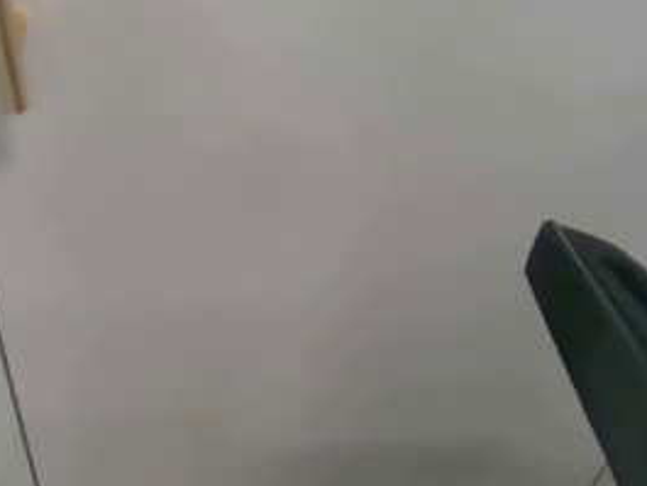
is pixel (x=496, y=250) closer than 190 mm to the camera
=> no
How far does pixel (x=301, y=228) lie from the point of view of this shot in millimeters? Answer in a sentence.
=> The distance from the camera to pixel (x=301, y=228) is 390 mm.
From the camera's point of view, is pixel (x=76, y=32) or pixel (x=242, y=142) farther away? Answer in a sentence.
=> Between pixel (x=242, y=142) and pixel (x=76, y=32), the more distant from the lens is pixel (x=242, y=142).
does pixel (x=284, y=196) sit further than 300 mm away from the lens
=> yes
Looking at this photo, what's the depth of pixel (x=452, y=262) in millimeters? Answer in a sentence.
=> The range from the camera to pixel (x=452, y=262) is 421 mm.
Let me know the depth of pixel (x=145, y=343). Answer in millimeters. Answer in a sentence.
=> From where the picture was taken, pixel (x=145, y=343) is about 433 mm away.
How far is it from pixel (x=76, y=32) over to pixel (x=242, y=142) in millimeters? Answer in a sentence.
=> The straight-line distance between pixel (x=76, y=32) and pixel (x=242, y=142) is 86 mm.
